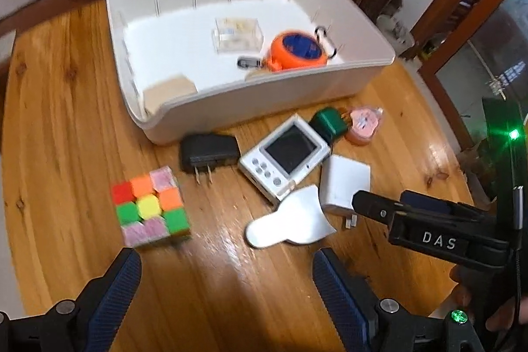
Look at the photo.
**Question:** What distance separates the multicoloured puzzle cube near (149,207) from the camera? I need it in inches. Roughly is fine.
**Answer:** Its depth is about 8in.

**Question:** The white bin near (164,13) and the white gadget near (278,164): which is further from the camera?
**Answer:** The white bin is the farther one.

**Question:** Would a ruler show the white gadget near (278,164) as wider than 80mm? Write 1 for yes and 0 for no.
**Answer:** 0

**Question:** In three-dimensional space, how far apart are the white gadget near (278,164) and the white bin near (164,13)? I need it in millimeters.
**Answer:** ~290mm

